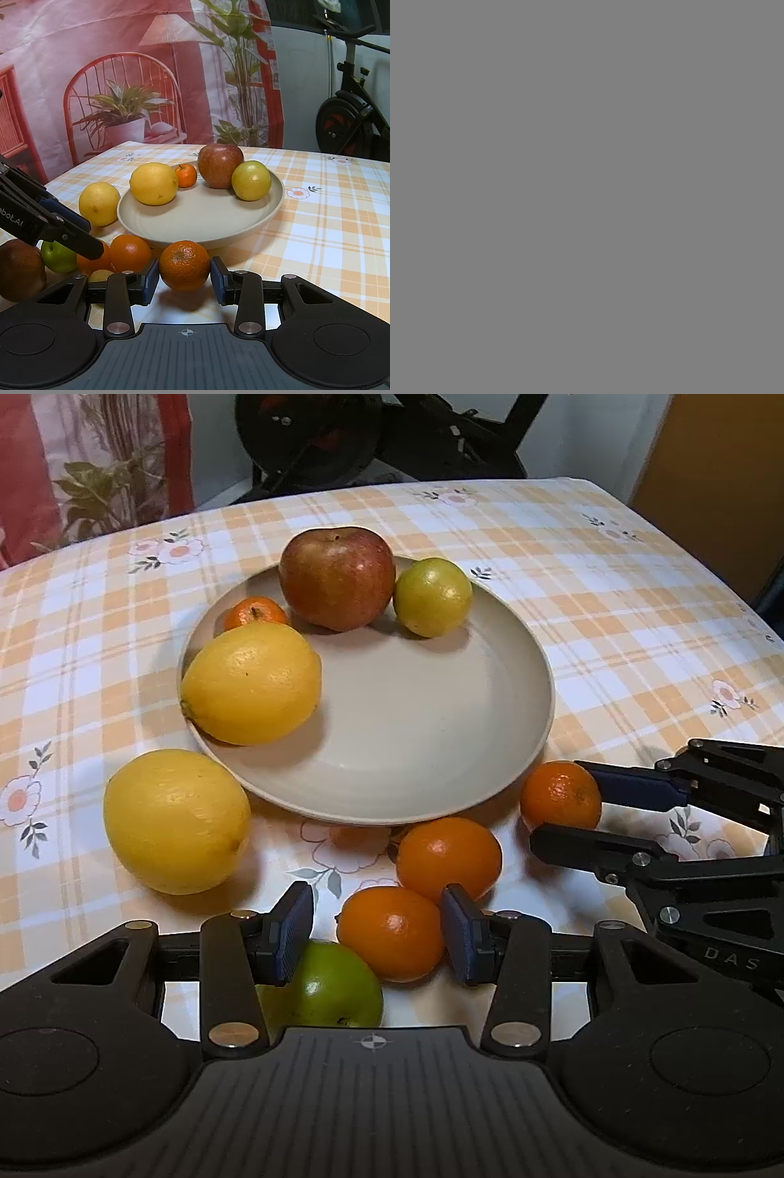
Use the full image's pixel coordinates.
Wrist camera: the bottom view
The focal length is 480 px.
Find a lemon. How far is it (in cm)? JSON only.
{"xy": [253, 683], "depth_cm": 19.4}
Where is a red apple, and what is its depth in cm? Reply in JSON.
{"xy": [337, 577], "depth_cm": 23.6}
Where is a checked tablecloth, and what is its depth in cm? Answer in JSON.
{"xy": [642, 616], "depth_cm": 33.3}
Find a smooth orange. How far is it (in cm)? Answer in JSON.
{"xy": [390, 934], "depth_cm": 16.2}
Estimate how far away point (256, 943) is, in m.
0.101
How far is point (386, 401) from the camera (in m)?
0.977
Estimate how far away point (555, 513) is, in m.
0.423
